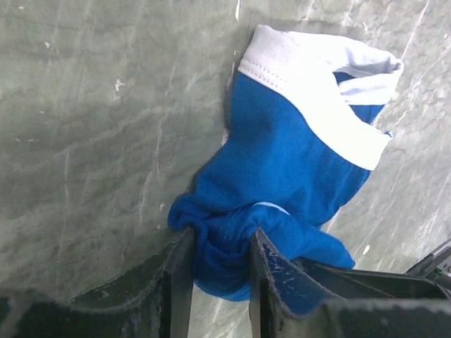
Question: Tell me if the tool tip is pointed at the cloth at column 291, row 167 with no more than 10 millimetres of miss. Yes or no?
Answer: No

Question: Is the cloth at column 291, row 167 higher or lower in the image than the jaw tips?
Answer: Higher

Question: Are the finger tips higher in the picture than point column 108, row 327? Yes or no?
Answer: Yes

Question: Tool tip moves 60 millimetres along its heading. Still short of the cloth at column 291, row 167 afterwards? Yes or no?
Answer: No

